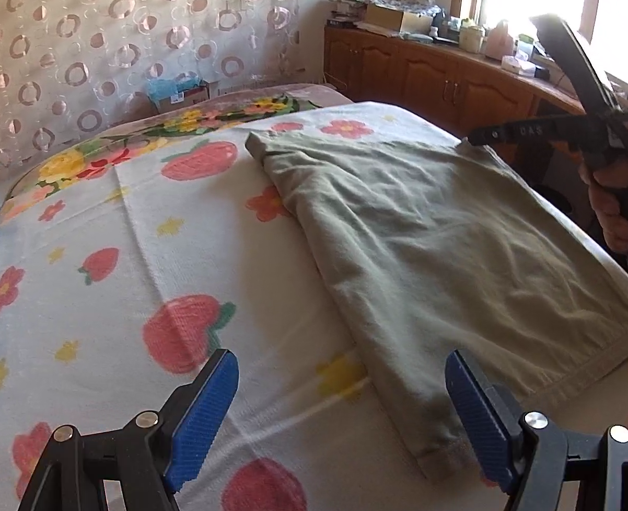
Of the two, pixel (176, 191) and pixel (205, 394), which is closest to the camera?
Pixel (205, 394).
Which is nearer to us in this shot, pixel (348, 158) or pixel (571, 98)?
Pixel (348, 158).
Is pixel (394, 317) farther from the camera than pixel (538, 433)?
Yes.
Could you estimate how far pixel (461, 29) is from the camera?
Around 1.260 meters.
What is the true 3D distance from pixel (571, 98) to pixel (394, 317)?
Around 1.340 meters.
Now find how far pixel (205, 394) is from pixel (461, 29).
Around 1.880 meters.
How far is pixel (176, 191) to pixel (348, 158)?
Around 0.148 meters.
